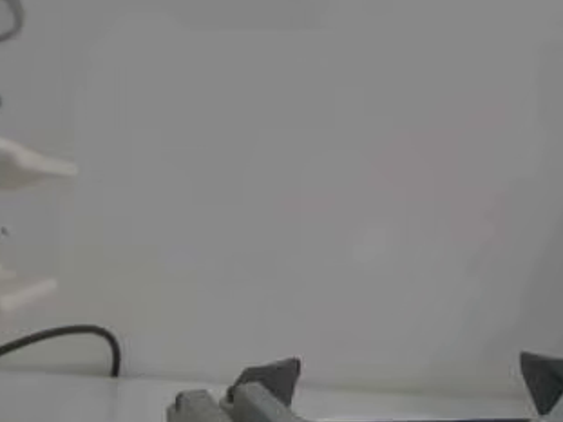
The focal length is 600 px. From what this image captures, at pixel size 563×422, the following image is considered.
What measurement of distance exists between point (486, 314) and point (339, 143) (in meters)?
0.250

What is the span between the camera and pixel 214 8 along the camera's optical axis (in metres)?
0.616

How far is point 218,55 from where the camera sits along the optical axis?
0.619 metres

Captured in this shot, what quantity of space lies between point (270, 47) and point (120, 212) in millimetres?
220

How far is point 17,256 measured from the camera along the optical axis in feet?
2.031

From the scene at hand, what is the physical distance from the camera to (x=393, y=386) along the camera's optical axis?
0.628 m

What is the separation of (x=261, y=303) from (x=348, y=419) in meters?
0.156

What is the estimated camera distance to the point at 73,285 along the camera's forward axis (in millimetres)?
621

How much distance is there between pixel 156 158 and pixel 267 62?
14.5 centimetres

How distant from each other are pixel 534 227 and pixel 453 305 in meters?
0.130

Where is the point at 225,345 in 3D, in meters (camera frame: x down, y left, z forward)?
(0.137, 0.055, 0.626)

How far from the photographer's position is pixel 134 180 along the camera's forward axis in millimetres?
620

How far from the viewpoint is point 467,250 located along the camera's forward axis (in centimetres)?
63.7

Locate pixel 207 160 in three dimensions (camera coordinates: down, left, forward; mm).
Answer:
(-50, 70, 622)

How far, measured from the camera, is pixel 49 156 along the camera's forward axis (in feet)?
2.025

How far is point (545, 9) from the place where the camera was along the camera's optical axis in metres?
0.635

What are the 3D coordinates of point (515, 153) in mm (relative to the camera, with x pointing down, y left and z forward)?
(-66, -261, 638)

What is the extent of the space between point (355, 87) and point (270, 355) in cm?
29.2
